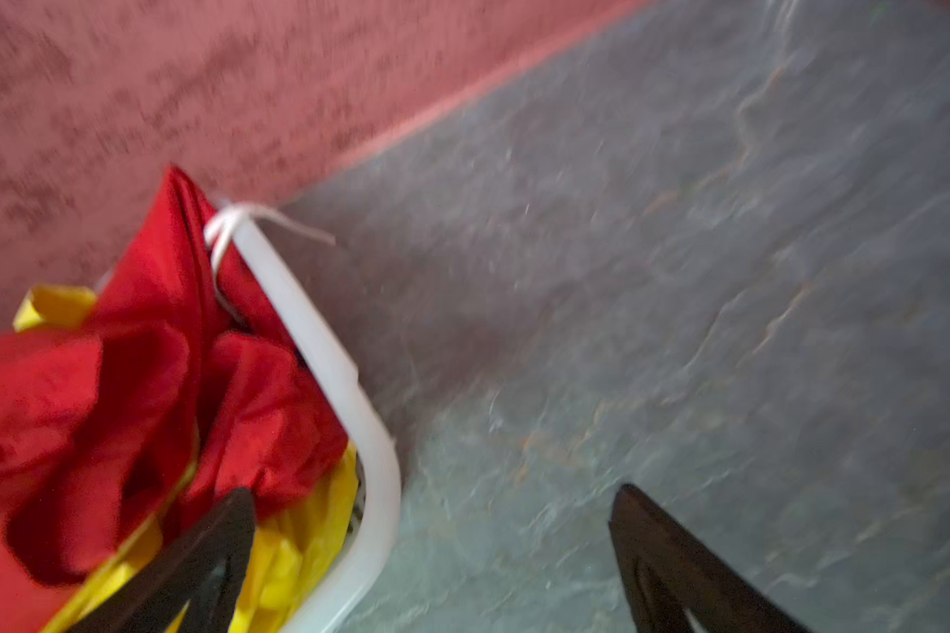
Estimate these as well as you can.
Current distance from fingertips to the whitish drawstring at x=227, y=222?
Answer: Around 0.207 m
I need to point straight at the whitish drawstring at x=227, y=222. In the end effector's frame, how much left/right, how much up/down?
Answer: Left by 0.123 m, then up by 0.023 m
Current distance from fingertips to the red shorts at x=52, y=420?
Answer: Around 0.155 m
